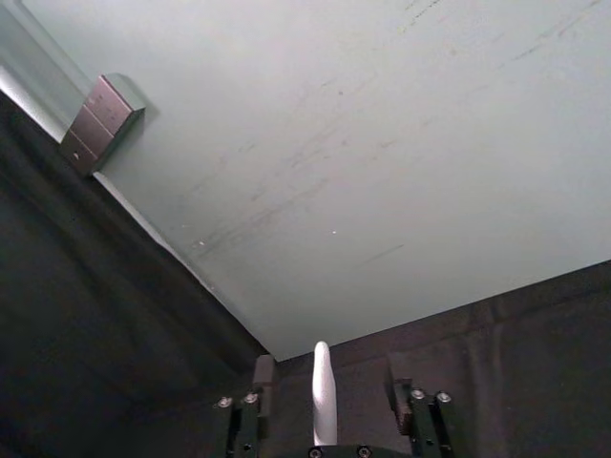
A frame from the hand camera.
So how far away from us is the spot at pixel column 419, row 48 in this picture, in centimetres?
~55.7 centimetres
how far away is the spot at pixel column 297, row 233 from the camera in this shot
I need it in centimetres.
~81.2 centimetres
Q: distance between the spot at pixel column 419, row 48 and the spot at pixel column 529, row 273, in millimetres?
~442 millimetres
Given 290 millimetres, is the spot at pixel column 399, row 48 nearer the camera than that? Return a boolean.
false
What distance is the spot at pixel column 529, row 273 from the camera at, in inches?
~26.8 inches
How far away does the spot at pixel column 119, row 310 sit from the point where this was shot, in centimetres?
~90.9 centimetres
